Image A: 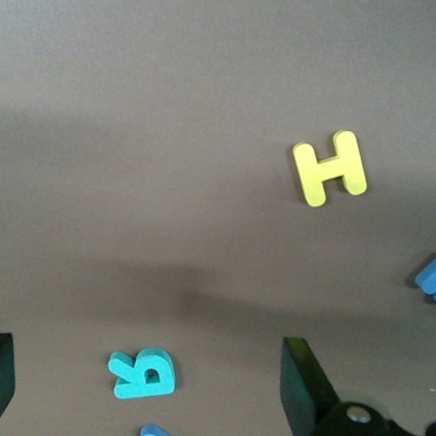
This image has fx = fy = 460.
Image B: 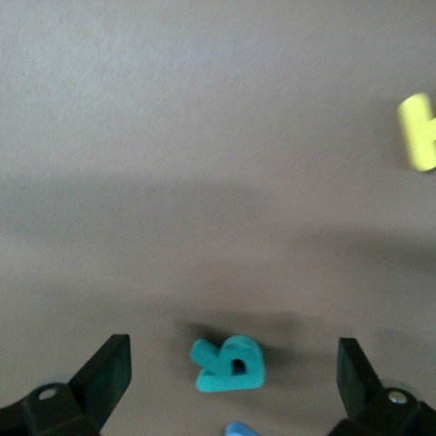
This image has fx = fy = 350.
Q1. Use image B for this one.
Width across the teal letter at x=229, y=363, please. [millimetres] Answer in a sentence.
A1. That'd be about 32 mm.

